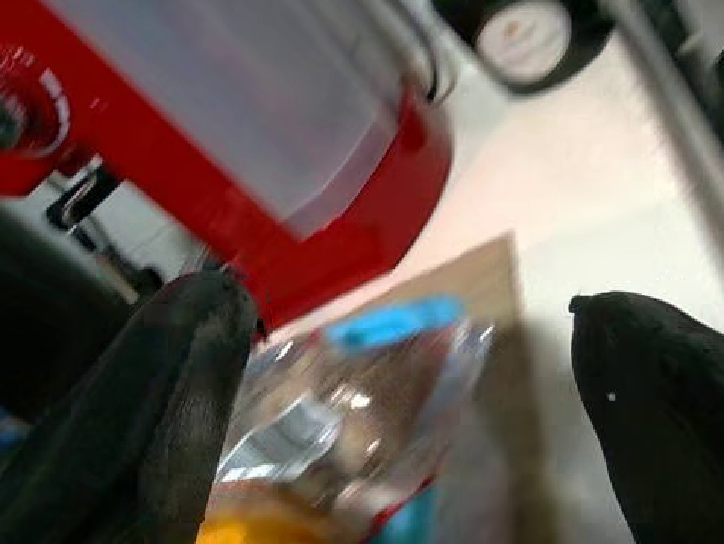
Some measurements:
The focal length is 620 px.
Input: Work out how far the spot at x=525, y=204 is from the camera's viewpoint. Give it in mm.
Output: 351 millimeters.
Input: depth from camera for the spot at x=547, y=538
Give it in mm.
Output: 212 millimeters.
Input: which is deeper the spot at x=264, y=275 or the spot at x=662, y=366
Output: The spot at x=264, y=275.
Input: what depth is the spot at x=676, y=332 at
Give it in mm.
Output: 78 millimeters.
